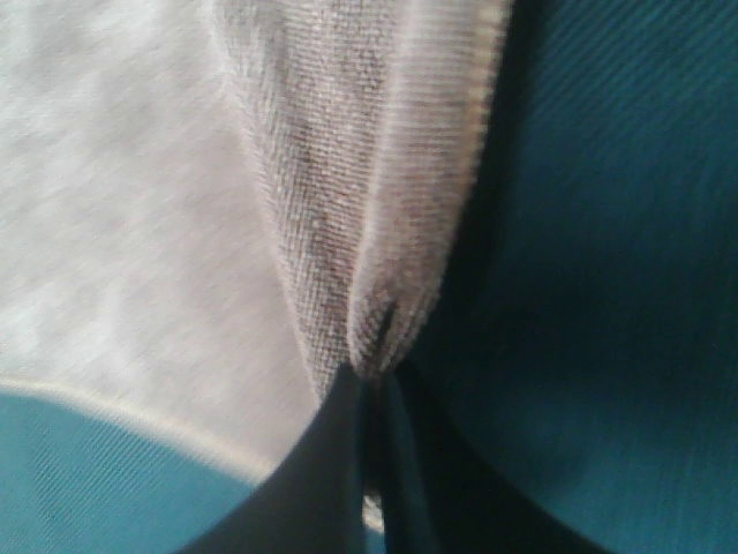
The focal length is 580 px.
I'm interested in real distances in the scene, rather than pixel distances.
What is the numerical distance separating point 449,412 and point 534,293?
0.04 m

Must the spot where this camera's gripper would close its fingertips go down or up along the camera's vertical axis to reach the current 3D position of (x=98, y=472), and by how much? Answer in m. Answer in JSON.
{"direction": "down", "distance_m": 0.044}

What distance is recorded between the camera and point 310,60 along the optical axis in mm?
120

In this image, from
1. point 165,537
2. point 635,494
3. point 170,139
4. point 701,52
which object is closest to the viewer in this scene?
point 701,52

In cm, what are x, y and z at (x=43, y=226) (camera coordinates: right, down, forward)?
(-9.5, -0.9, 16.9)

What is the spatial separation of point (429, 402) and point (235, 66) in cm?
8.3

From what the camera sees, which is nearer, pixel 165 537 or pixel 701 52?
pixel 701 52

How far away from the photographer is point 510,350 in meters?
0.12

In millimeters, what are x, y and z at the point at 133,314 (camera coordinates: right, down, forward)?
(-66, 16, 163)

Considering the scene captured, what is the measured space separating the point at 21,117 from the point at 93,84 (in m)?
0.03

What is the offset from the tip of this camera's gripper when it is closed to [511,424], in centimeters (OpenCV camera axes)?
(3.0, 0.4, 0.2)

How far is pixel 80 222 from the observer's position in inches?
6.40

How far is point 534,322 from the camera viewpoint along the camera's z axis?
11.4cm

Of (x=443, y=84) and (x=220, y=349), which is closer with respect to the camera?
(x=443, y=84)

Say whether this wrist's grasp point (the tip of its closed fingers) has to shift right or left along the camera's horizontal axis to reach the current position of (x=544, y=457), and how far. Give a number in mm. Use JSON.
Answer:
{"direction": "right", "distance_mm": 37}

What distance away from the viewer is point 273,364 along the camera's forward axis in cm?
14.7

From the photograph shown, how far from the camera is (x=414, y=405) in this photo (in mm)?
97

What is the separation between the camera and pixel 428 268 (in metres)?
0.12

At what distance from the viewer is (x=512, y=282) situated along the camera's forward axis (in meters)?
0.11

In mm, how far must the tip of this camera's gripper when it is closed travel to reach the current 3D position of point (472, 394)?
22

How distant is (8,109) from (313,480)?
145 millimetres

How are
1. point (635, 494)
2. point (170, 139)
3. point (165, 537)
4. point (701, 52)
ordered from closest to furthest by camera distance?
point (701, 52), point (635, 494), point (170, 139), point (165, 537)

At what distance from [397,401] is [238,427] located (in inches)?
2.97

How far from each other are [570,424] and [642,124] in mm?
60

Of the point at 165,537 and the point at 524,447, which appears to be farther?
the point at 165,537

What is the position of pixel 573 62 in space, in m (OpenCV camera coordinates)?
(0.035, -0.033, 0.098)

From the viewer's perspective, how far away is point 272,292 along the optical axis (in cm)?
14.2
